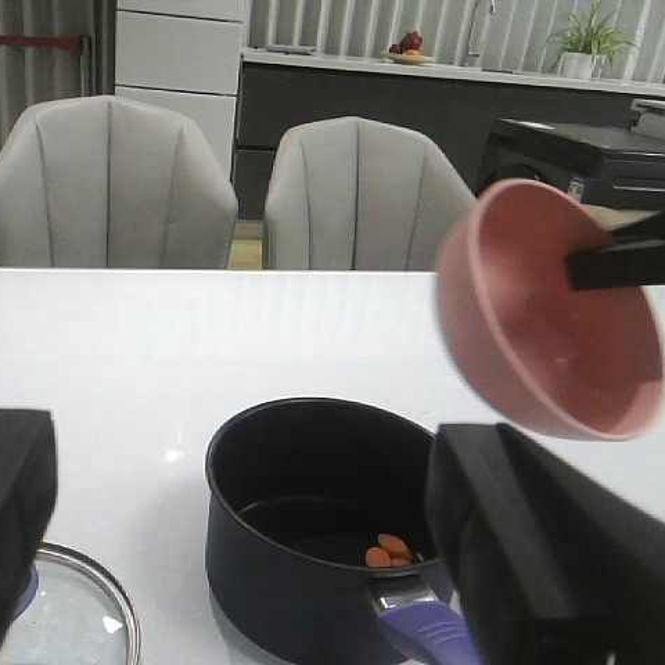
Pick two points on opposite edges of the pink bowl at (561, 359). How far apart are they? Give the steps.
True size ≈ 12.0 cm
Opposite edges: (476, 206), (616, 438)
Size in pixels = √((616 − 476)² + (438 − 206)²) = 271 px
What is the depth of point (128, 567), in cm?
44.7
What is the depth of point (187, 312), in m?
0.83
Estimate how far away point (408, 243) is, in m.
1.47
